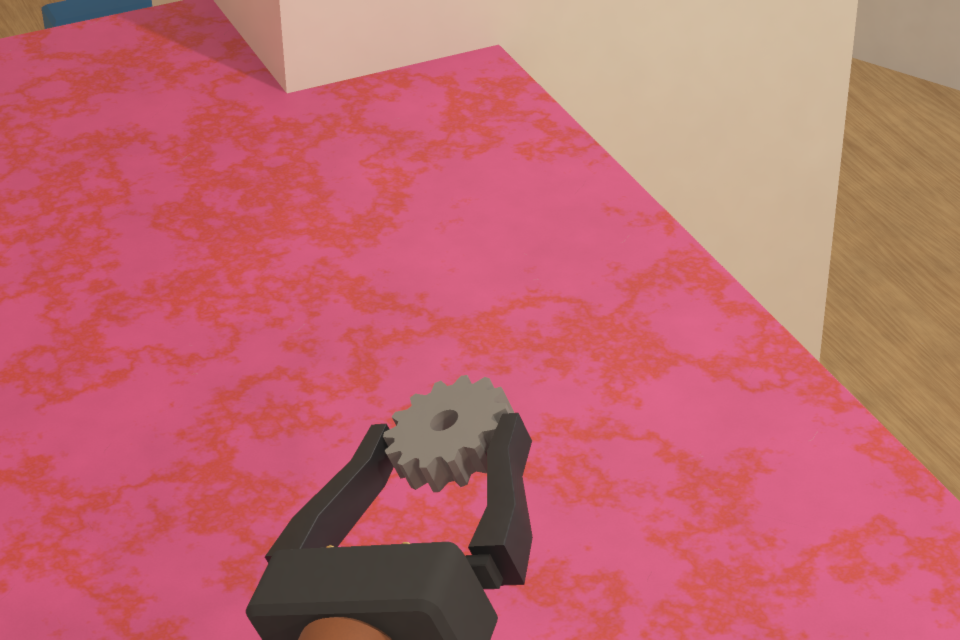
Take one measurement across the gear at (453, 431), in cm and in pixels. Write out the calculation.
True span ≈ 5.6 cm
Edges: (392, 464), (509, 403)
Span in pixels = sqrt((509 - 392)^2 + (464 - 403)^2) = 132 px
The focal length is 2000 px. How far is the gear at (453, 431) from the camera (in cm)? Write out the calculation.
Depth = focal length * true span / span in pixels = 2000 * 5.6 / 132 = 84.8 cm
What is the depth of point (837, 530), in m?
0.999
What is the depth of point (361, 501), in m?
0.831
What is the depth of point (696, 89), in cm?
152.3
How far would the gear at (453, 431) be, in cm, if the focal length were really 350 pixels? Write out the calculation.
Depth = focal length * true span / span in pixels = 350 * 5.6 / 132 = 14.8 cm
